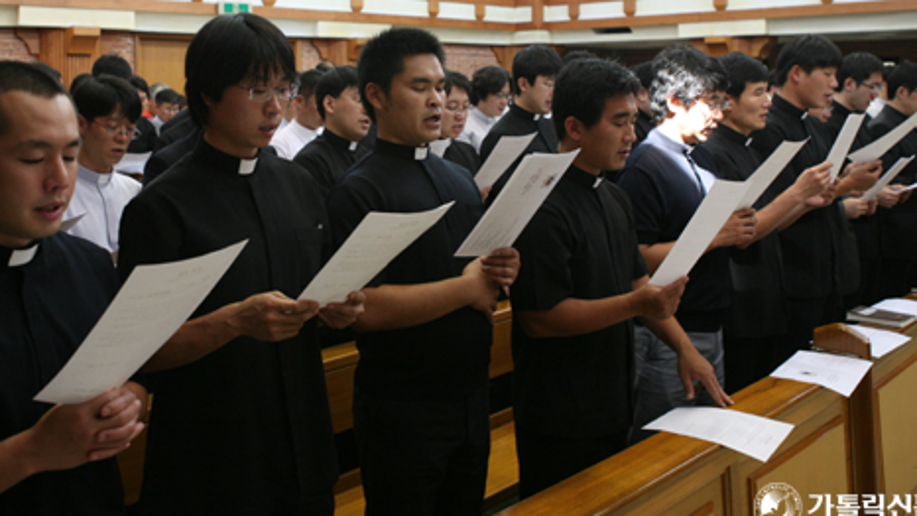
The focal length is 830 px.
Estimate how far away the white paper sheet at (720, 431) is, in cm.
205.1
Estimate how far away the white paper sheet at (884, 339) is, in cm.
274.6
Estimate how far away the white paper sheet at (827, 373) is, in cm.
250.0
